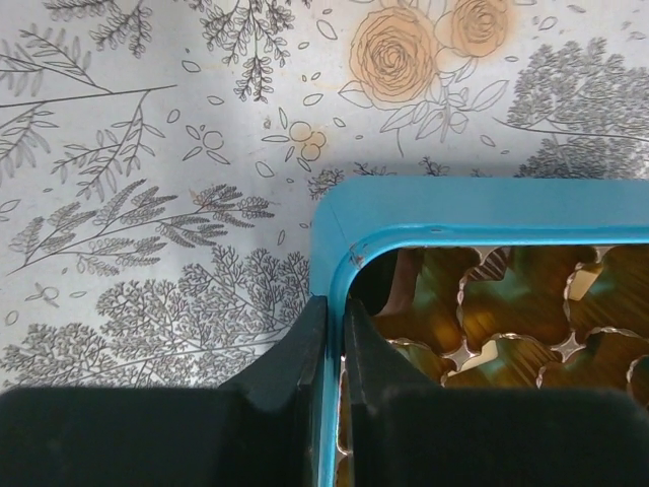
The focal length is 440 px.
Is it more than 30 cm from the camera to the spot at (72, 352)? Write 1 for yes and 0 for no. 0
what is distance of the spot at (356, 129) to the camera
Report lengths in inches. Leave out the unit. 7.5
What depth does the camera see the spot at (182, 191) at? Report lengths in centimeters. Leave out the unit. 18.7
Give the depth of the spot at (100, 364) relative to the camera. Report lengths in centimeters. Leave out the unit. 20.5
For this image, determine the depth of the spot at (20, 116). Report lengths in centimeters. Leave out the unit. 16.9
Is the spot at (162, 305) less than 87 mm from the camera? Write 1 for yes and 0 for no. 0
